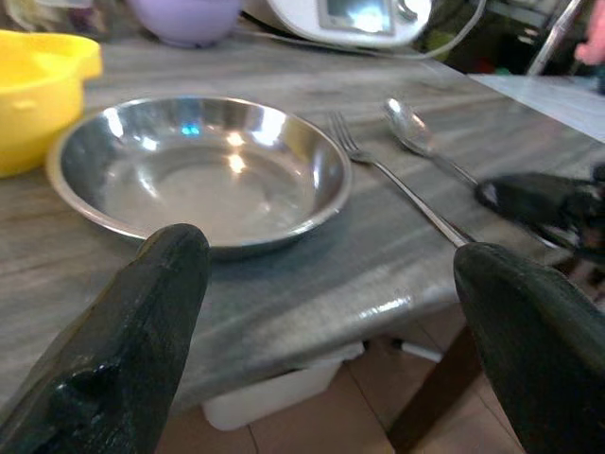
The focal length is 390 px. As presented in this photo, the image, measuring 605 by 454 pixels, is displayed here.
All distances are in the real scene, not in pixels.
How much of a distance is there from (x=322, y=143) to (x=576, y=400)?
0.703ft

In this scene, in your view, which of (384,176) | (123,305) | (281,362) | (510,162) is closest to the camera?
(123,305)

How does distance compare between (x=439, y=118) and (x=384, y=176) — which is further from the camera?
(x=439, y=118)

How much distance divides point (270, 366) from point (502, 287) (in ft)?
0.359

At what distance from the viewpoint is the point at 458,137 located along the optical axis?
0.382m

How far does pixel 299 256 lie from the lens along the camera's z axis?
207mm

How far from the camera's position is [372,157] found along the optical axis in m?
0.306

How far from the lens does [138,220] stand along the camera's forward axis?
203 mm

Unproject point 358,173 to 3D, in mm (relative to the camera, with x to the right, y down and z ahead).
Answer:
(41, -40, 287)

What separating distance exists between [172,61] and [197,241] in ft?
1.253

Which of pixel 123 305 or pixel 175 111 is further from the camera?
pixel 175 111

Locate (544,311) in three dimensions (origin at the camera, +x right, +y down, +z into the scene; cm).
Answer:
(4.2, 1.5, 6.6)

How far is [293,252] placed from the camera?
209mm

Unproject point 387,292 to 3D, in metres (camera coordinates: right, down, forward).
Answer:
(0.043, 0.034, 0.199)

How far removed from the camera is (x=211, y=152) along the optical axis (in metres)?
0.260

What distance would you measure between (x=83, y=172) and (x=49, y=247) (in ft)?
0.144

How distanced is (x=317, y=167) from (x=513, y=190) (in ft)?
0.438

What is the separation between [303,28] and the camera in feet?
1.640

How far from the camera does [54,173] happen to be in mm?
180

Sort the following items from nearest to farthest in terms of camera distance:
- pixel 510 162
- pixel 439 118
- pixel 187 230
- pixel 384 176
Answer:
1. pixel 187 230
2. pixel 384 176
3. pixel 510 162
4. pixel 439 118

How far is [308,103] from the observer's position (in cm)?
38.0

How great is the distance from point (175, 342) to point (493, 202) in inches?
10.10

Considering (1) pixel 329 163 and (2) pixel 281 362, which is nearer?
(2) pixel 281 362
